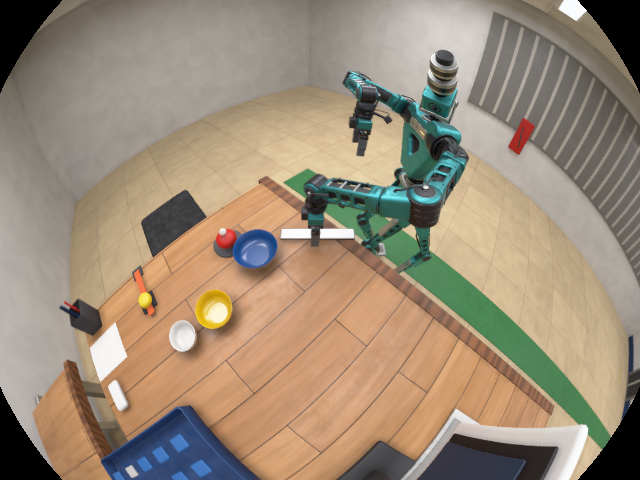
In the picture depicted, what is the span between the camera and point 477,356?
1.718 feet

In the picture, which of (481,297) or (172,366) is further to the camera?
(481,297)

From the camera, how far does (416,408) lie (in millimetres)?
445

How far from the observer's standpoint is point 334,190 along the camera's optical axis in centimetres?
52.1

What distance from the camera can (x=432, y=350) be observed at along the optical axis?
0.55 metres

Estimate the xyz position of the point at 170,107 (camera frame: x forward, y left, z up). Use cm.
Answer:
(267.5, 275.0, 243.7)

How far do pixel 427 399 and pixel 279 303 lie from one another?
56.6 centimetres

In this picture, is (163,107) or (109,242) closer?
(109,242)

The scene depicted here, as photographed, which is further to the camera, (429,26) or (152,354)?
(429,26)

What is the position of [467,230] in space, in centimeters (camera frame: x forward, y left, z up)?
(190.3, -158.9, 10.2)

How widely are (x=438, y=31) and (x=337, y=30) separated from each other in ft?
7.38

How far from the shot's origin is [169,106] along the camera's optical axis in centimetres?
264.6

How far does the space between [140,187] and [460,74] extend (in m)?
5.28

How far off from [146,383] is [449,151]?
4.037ft

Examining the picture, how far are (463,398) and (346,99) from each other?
5096mm

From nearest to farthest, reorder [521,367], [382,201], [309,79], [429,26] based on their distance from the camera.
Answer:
[382,201] < [521,367] < [429,26] < [309,79]

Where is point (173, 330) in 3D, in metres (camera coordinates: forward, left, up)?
(0.516, 0.463, -0.286)

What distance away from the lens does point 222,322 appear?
575 mm

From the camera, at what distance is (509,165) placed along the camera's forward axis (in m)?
2.57

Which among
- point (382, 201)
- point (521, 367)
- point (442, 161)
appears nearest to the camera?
point (382, 201)

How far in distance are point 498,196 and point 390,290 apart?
308.8 cm

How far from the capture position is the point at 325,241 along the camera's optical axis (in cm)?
78.1

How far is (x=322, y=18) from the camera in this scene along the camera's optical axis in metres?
2.95
